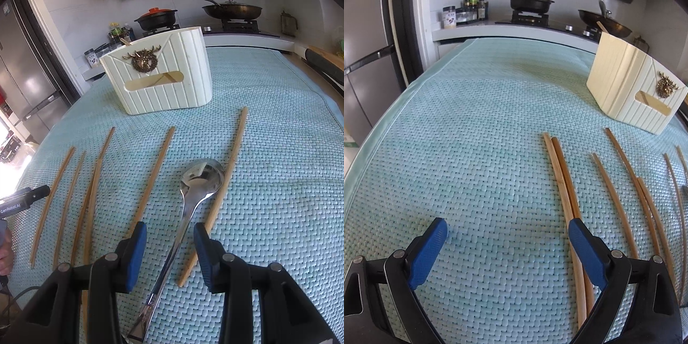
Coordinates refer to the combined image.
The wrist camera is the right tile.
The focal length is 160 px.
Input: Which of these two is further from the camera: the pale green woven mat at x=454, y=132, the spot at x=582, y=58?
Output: the spot at x=582, y=58
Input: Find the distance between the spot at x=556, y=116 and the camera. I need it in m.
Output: approx. 0.20 m
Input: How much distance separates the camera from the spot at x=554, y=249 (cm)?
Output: approx. 11 cm
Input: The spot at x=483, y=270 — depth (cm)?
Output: approx. 10 cm
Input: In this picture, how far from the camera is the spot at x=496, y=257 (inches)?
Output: approx. 4 in
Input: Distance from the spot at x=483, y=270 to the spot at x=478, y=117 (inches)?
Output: approx. 6 in
